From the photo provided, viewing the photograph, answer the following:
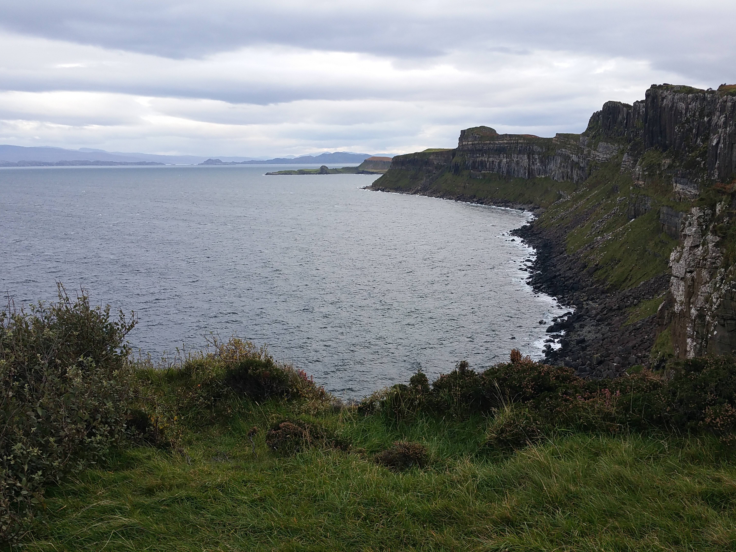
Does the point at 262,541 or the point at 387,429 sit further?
the point at 387,429

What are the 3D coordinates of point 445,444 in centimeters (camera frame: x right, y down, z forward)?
(141, 312, 1062)

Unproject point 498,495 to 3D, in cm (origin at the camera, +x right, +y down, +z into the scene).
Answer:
(182, 307, 808)

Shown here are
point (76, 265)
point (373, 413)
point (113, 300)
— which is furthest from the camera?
point (76, 265)

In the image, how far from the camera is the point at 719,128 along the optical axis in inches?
2470

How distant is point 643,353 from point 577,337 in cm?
890

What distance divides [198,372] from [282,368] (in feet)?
7.62

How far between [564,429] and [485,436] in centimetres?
139

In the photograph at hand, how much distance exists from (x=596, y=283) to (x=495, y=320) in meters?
19.1

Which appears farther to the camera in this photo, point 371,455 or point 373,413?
point 373,413

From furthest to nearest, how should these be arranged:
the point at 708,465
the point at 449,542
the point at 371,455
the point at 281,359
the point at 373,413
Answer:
1. the point at 281,359
2. the point at 373,413
3. the point at 371,455
4. the point at 708,465
5. the point at 449,542

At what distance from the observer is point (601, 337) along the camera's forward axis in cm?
5122

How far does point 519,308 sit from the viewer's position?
2445 inches

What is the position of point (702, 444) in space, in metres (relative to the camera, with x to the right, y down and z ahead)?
(5.14, 2.61, 8.98)

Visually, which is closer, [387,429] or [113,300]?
[387,429]

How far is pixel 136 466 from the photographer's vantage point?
9.35 metres

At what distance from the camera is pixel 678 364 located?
1111 cm

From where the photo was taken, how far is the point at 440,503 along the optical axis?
25.8ft

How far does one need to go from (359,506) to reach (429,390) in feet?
16.8

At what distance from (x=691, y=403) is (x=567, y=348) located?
136ft

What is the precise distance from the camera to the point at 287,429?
34.1 feet

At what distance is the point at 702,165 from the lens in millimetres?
70992

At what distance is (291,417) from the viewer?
458 inches
